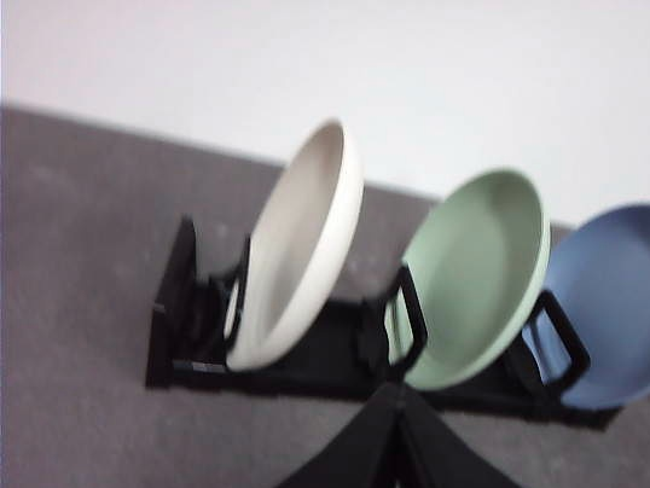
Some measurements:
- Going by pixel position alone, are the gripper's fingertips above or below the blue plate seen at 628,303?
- below
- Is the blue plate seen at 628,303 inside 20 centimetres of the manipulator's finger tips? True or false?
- false
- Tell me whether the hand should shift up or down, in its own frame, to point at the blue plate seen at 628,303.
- down
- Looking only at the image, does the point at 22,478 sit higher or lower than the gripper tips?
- lower
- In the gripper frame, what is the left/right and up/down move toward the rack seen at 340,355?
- left: 0.050 metres, then down: 0.151 metres
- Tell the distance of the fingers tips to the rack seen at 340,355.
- 0.363 metres
